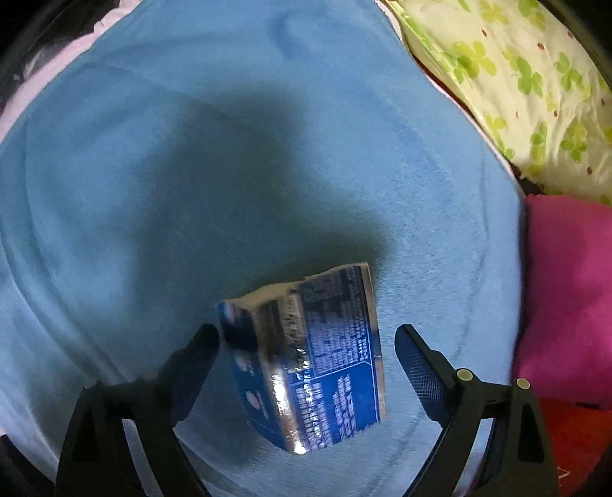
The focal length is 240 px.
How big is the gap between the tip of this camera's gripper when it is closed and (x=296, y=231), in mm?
53

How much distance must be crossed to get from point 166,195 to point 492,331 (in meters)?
0.320

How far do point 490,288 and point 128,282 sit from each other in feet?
1.012

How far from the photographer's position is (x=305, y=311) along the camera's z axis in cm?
8.8

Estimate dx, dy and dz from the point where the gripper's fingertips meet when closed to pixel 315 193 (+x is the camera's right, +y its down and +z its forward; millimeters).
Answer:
(7, -78, 13)

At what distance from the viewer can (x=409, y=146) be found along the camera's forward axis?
0.174m

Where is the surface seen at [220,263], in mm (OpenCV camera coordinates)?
(-46, 1, 123)

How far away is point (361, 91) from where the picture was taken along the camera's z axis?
16.9 centimetres

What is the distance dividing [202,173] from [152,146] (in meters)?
0.044

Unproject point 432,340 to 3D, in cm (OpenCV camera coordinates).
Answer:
(9.7, 6.1, 15.4)

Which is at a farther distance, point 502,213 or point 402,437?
point 502,213

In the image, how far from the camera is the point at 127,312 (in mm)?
104

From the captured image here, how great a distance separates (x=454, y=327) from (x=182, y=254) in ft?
0.679

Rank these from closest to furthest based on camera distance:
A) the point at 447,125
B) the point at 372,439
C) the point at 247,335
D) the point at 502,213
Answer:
the point at 247,335 < the point at 372,439 < the point at 447,125 < the point at 502,213

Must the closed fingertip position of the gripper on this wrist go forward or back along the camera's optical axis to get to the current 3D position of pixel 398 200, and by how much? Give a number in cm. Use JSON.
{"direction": "forward", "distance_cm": 3.1}

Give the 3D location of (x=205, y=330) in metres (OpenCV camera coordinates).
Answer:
(-0.047, 0.032, 0.100)

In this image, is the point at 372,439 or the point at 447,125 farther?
the point at 447,125

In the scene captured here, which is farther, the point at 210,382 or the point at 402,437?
the point at 402,437

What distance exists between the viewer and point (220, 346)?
116 mm

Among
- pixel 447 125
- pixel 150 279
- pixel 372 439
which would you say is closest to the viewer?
pixel 150 279

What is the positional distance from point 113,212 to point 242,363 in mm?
117

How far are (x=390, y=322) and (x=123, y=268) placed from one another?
0.170 m

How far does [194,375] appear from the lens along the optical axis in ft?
0.255

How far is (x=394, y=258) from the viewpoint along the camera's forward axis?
15.3cm

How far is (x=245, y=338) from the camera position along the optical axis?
0.091 m

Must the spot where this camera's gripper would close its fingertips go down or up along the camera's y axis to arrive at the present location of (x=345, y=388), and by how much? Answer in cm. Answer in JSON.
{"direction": "down", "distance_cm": 2.0}

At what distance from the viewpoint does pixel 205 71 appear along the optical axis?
12.9cm
